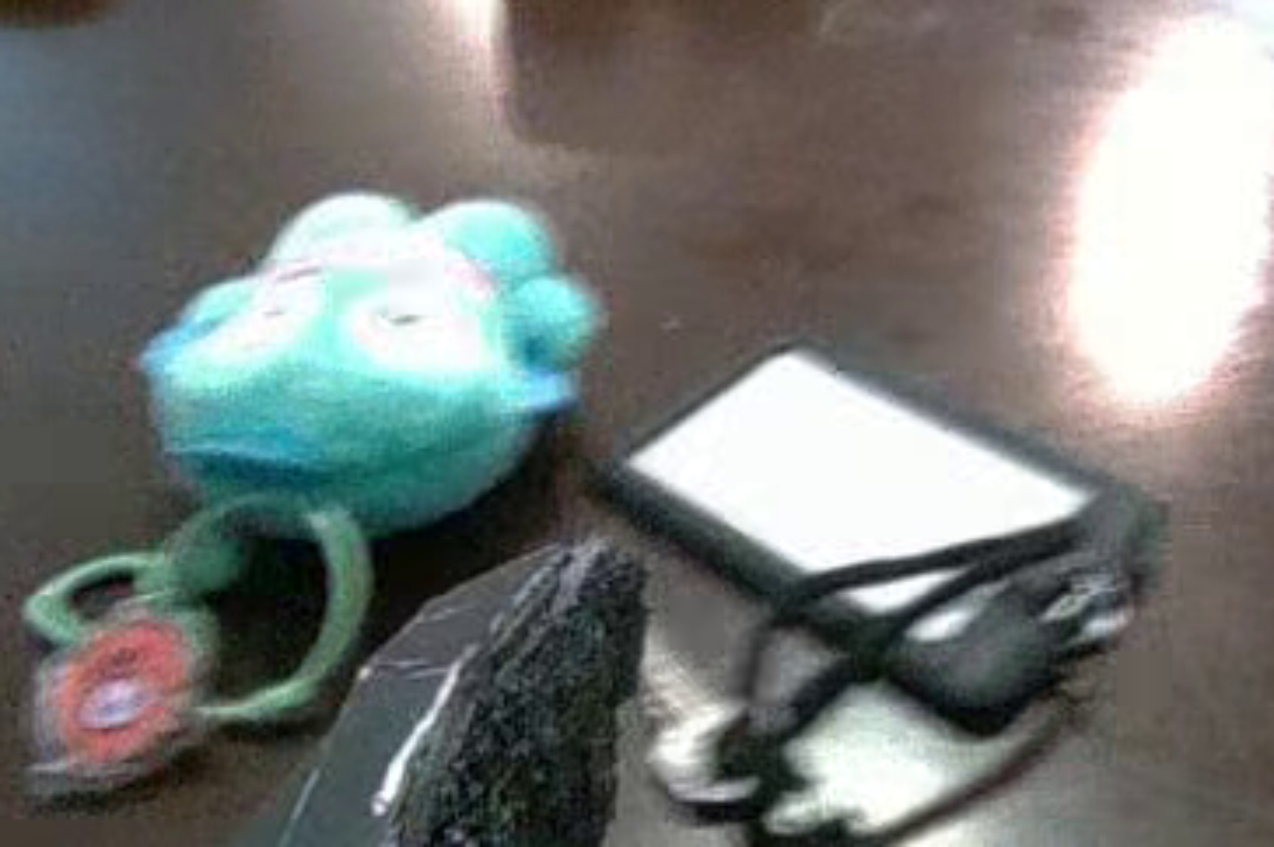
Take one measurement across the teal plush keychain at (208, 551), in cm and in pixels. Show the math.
True size ~ 14.3 cm
Endpoints: (32, 759), (504, 205)
Size in the image = sqrt((504 - 32)**2 + (759 - 205)**2) = 728 px
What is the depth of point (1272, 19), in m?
0.486
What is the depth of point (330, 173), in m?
0.398
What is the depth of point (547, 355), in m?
0.293
